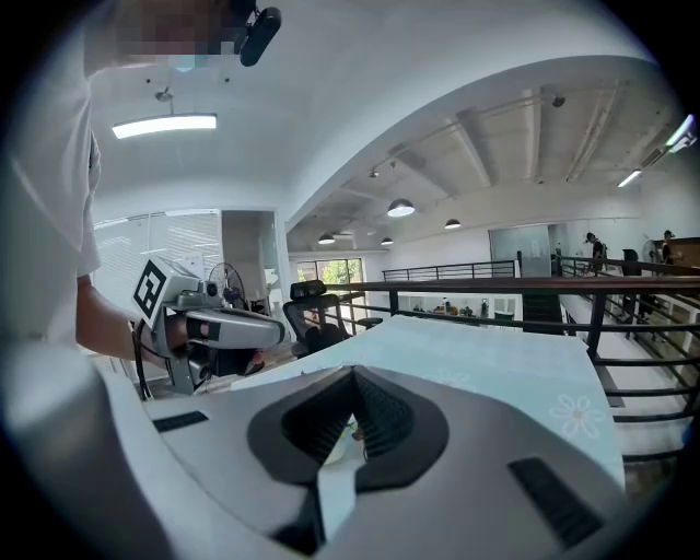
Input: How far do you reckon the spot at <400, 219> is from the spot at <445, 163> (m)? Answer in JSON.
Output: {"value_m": 3.31}
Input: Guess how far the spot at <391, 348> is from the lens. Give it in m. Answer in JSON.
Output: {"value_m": 0.68}
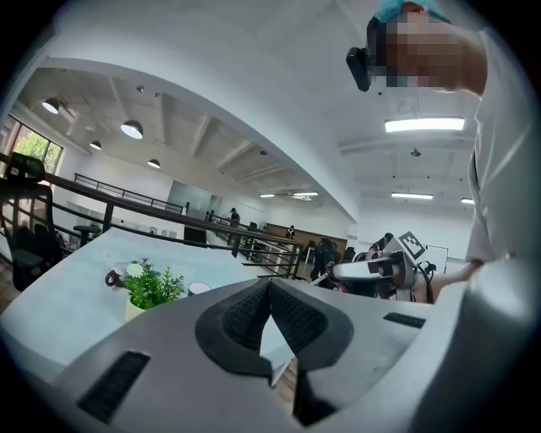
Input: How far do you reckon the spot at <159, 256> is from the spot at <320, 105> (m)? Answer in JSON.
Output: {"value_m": 3.27}
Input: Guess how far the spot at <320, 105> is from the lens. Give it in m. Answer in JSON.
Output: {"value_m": 1.98}
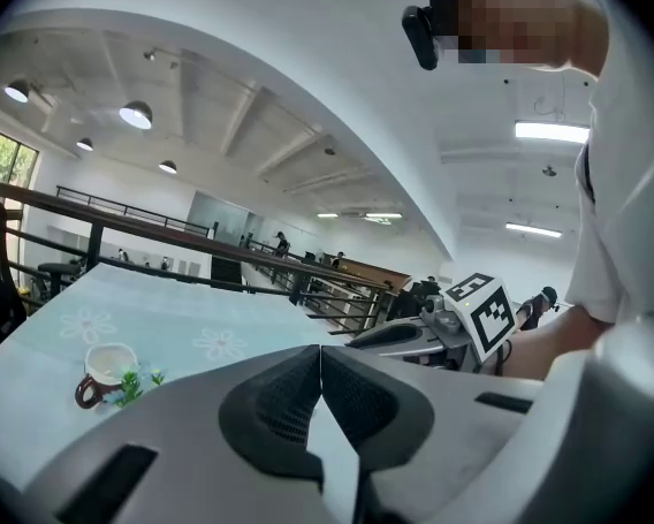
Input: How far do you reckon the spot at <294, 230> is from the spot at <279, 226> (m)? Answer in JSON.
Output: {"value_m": 0.53}
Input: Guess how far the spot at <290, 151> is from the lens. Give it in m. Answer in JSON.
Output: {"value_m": 3.93}
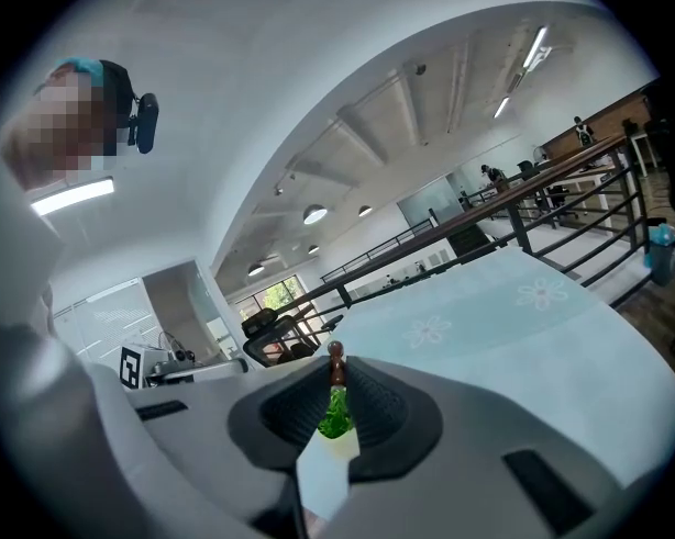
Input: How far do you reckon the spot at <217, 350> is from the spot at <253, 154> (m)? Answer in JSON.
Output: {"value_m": 4.28}
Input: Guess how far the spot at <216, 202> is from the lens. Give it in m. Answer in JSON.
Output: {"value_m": 1.87}
